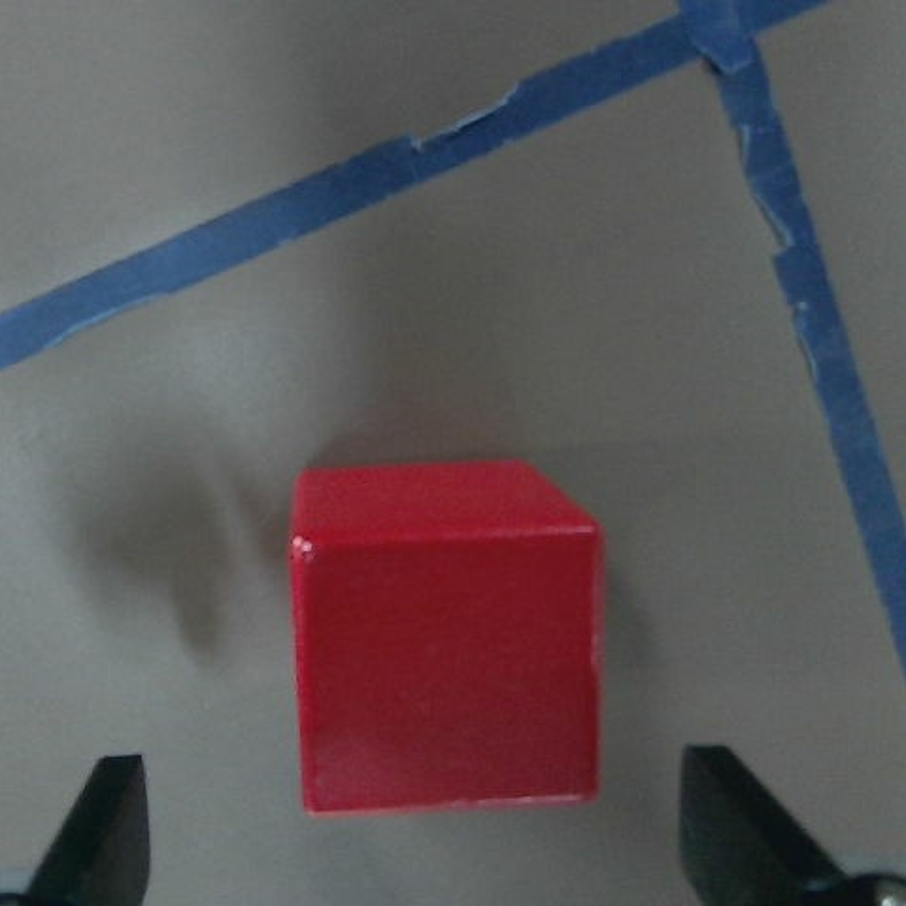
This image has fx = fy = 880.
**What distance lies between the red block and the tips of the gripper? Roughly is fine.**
5 centimetres

